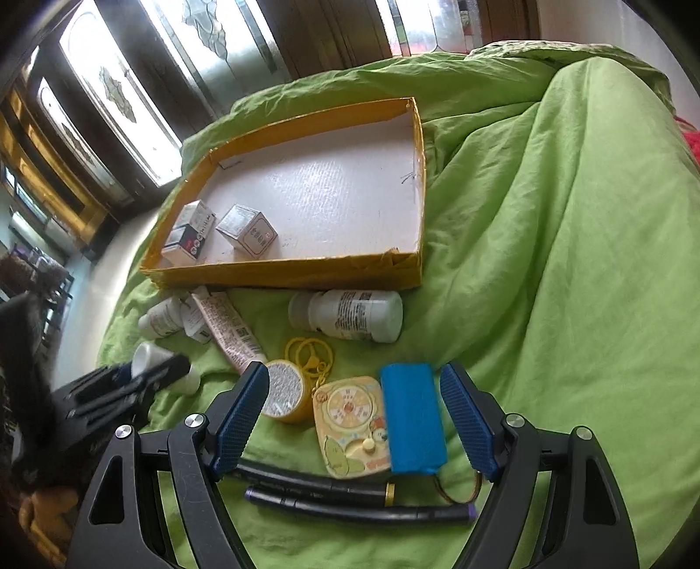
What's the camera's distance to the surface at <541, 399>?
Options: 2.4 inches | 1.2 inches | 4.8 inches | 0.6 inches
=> 4.8 inches
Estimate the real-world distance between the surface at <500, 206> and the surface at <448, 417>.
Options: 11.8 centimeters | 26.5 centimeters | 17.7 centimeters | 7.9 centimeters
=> 17.7 centimeters
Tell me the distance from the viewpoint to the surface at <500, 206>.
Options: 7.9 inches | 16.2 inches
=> 7.9 inches
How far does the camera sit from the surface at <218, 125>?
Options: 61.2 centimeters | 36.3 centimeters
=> 36.3 centimeters
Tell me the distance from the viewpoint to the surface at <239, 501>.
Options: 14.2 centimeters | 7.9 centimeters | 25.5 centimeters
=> 14.2 centimeters
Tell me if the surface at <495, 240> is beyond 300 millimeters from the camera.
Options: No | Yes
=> No
